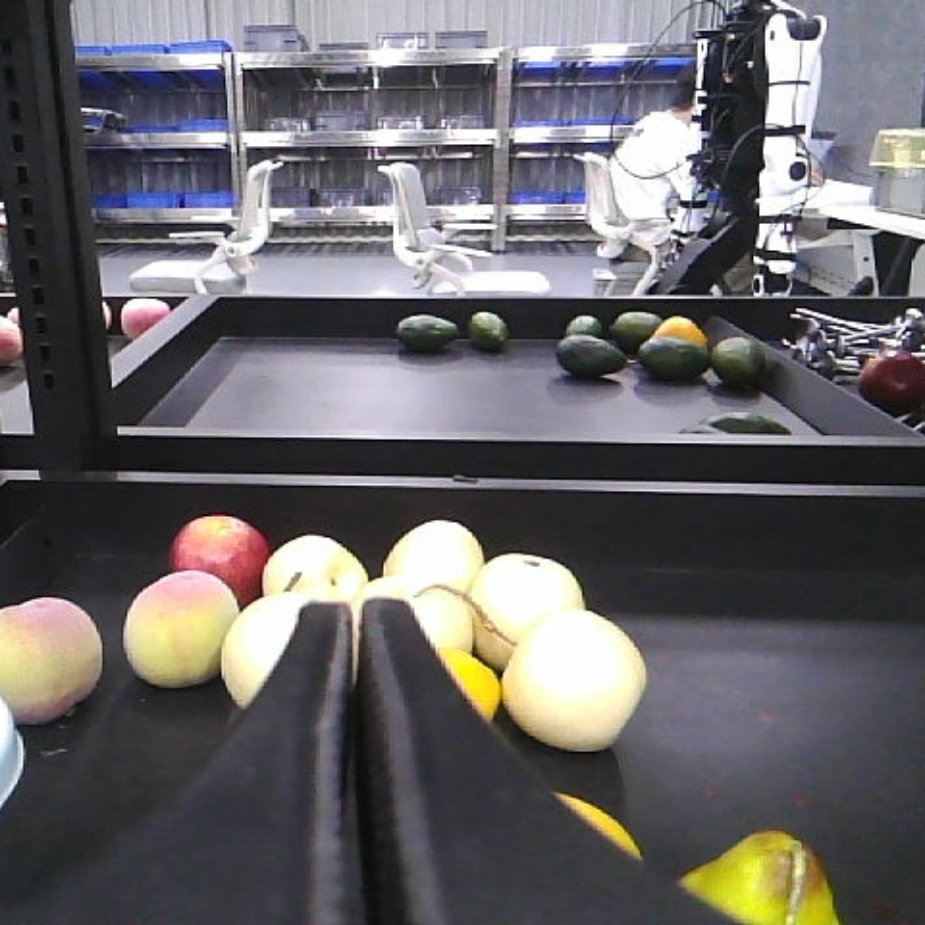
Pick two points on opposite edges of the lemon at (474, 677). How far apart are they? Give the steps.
Physical span ≈ 4.1 cm
Edge pixels: (453, 648), (497, 707)
Span in pixels = sqrt((497 - 453)^2 + (707 - 648)^2) = 74 px
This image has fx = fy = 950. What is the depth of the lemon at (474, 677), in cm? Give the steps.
Distance = focal length * physical span / span in pixels = 950 * 4.1 / 74 = 52.6 cm
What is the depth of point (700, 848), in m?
0.487
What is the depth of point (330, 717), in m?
0.088
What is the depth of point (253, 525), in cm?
80.2
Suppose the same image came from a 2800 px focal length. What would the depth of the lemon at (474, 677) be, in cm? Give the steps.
Distance = focal length * physical span / span in pixels = 2800 * 4.1 / 74 = 155.1 cm
